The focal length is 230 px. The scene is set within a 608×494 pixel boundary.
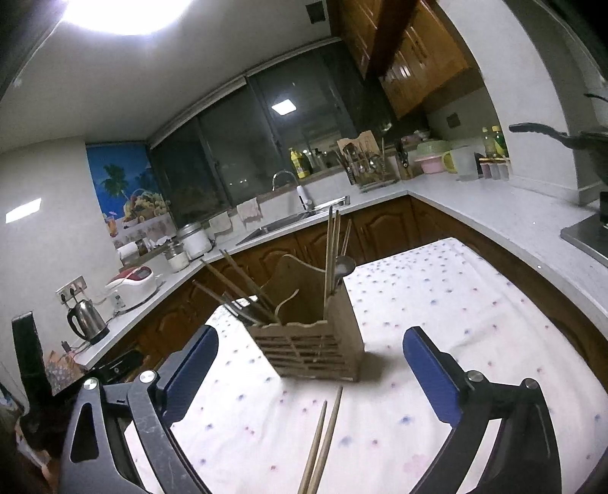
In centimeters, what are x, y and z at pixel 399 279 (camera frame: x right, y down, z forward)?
(20.4, 4.2, 50.0)

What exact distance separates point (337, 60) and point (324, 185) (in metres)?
1.22

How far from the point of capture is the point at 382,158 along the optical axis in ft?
4.73

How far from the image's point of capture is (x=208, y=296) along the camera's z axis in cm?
150.9

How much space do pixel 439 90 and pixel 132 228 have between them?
243.0cm

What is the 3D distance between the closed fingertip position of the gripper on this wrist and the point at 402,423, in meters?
0.20

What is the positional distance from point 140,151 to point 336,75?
6.962 ft

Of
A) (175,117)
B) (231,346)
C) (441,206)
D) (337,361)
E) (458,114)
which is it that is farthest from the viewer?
(175,117)

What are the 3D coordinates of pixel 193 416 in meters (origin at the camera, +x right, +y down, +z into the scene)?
(-0.207, 0.278, 0.311)

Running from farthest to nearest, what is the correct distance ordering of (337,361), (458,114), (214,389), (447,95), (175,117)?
1. (175,117)
2. (458,114)
3. (447,95)
4. (214,389)
5. (337,361)

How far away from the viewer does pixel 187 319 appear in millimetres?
1265

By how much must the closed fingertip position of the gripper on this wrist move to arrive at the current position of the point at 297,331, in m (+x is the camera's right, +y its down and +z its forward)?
(-0.016, 0.052, 0.158)

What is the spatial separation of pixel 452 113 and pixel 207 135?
213.5cm

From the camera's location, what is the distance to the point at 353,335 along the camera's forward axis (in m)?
0.31

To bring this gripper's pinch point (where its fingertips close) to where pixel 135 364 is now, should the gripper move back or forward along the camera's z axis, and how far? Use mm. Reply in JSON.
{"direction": "forward", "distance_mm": 27}

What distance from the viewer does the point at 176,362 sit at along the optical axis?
0.08 metres

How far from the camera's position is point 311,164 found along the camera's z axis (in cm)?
179.5

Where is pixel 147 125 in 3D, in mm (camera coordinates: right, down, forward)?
(-1624, -1356, 1630)

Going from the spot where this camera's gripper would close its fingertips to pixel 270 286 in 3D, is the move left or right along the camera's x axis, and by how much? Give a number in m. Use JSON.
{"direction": "left", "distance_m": 0.061}

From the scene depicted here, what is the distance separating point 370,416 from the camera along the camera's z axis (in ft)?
0.77

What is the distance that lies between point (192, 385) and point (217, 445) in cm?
29.0

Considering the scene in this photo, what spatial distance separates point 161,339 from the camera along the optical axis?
102.7cm

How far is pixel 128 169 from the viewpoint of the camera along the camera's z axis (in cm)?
165.7

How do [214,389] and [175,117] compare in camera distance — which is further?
[175,117]

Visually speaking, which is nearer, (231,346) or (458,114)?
(231,346)

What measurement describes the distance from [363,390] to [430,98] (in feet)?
4.60

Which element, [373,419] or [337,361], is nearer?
[373,419]
